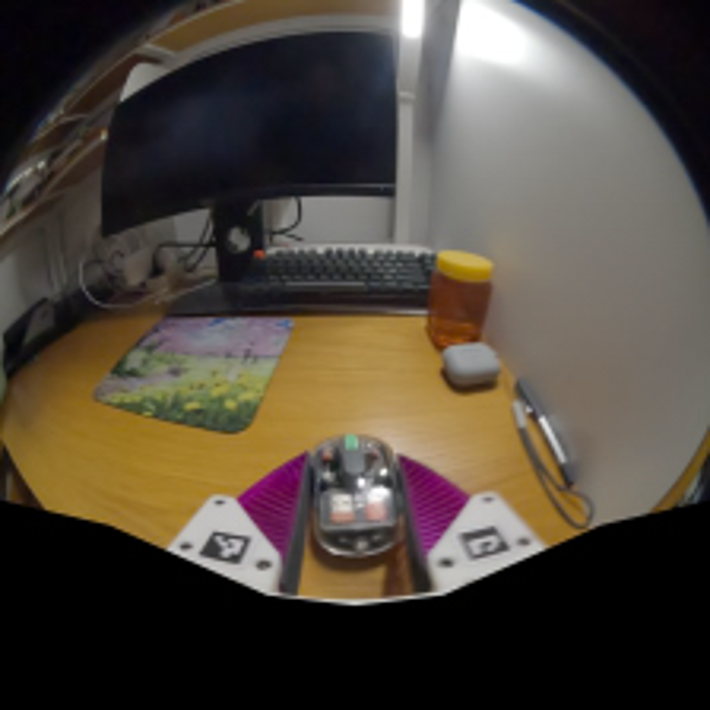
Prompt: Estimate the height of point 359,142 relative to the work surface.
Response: 10.3 inches

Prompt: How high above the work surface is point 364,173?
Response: 8.4 inches

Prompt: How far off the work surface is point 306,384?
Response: 0.0 inches

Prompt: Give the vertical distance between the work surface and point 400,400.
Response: 0.0 inches

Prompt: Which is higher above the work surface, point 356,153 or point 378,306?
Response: point 356,153

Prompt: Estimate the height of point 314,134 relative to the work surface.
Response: 10.9 inches

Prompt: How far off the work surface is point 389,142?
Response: 10.4 inches

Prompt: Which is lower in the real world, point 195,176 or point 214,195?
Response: point 214,195

